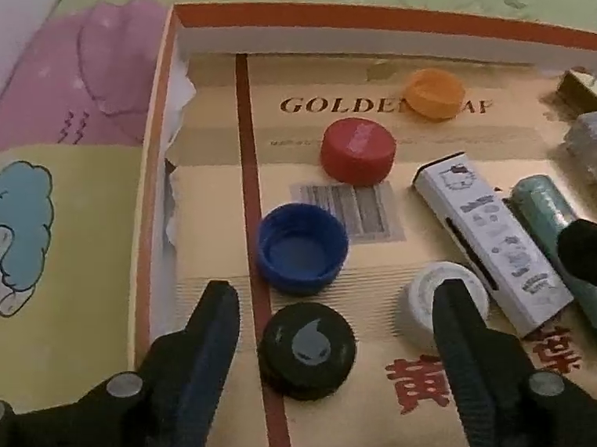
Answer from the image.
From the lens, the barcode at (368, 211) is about 0.19 meters away.
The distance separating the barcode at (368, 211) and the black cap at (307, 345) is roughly 0.06 meters.
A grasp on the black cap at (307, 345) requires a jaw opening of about 0.03 meters.
